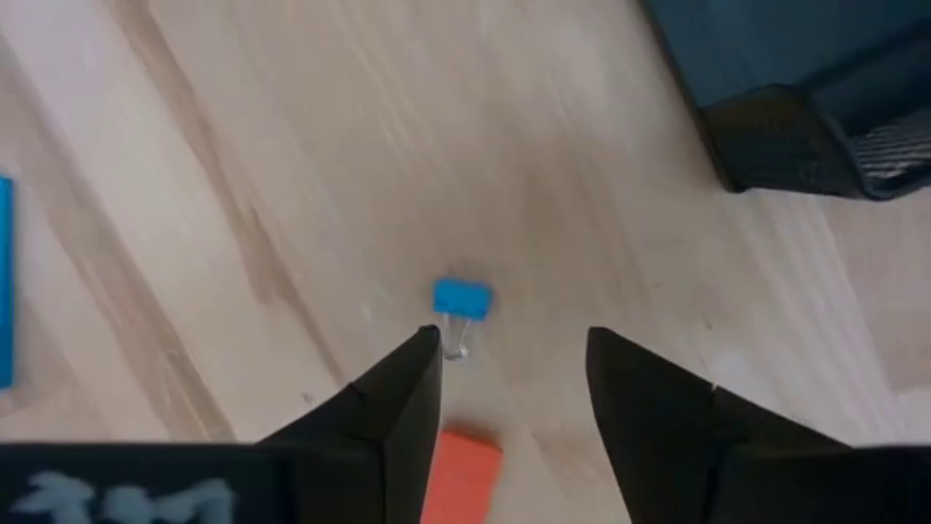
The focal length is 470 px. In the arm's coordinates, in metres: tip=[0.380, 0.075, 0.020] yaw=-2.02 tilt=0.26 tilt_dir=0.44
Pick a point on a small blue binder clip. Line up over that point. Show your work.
Small blue binder clip: at (460, 296)
Spot straight below the gripper: (522, 313)
Offset right in the image ≈ -0.018 m
Offset up in the image ≈ 0.005 m
Image right, in the arm's axes = (cos(yaw), sin(yaw)) = (cos(-2.02), sin(-2.02)) = (-0.434, -0.901)
Image up, in the arm's axes = (-sin(yaw), cos(yaw)) = (0.901, -0.434)
Move = offset right × image right + offset up × image up = -0.018 × (-0.434, -0.901) + 0.005 × (0.901, -0.434) = (0.012, 0.014) m
Target = tip + move = (0.380, 0.075) + (0.012, 0.014) = (0.392, 0.089) m
Length of the move = √(0.012² + 0.014²) = 0.018 m
Lined up before the move (within 0.02 m)? 0.018 < 0.02, so yes
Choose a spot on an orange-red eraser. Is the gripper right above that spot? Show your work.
Orange-red eraser: at (467, 459)
Spot straight below the gripper: (522, 313)
Offset right in the image ≈ -0.015 m
Offset up in the image ≈ -0.043 m
Image right, in the arm's axes = (cos(yaw), sin(yaw)) = (cos(-2.02), sin(-2.02)) = (-0.434, -0.901)
Image up, in the arm's axes = (-sin(yaw), cos(yaw)) = (0.901, -0.434)
Move = offset right × image right + offset up × image up = -0.015 × (-0.434, -0.901) + (-0.043) × (0.901, -0.434) = (-0.032, 0.032) m
Target = tip + move = (0.380, 0.075) + (-0.032, 0.032) = (0.348, 0.107) m
Length of the move = √((-0.032)² + 0.032²) = 0.045 m
Lined up (within 0.02 m)? 0.045 ≥ 0.02, so no
